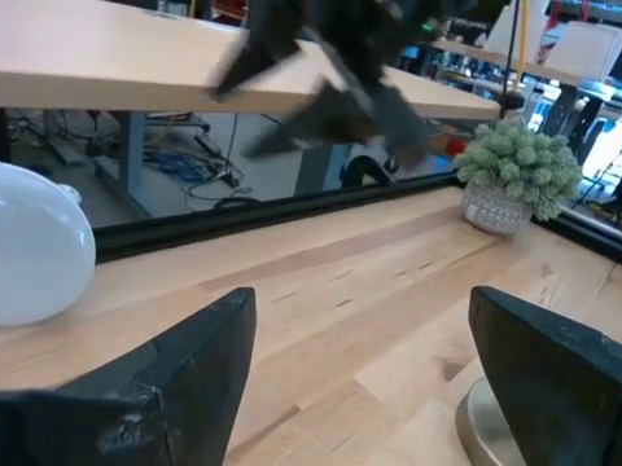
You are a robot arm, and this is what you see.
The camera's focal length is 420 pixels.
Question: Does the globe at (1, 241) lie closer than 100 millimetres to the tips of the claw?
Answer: Nope

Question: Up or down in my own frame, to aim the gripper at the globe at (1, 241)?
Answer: Down

